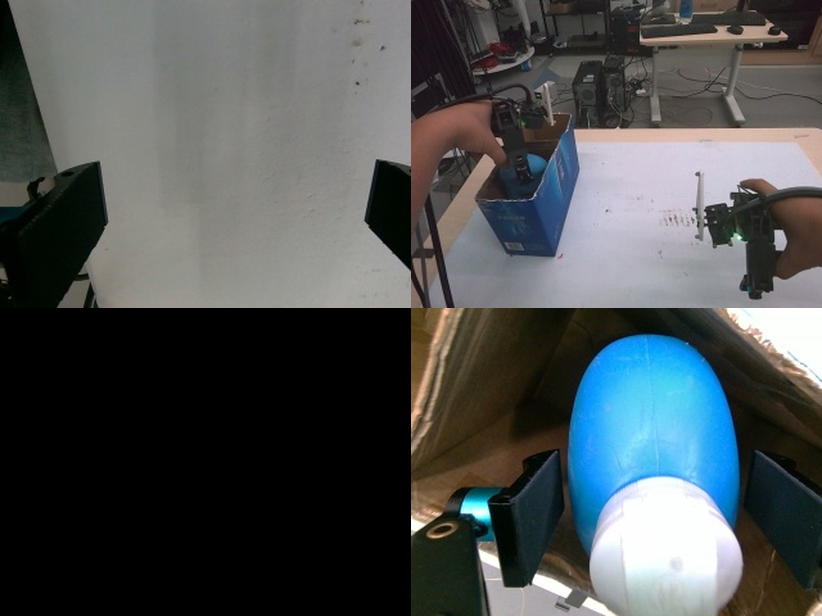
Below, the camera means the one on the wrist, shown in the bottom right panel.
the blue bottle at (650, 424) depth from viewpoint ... 7.0 cm
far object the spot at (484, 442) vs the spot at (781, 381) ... the spot at (484, 442)
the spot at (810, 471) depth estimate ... 11.7 cm
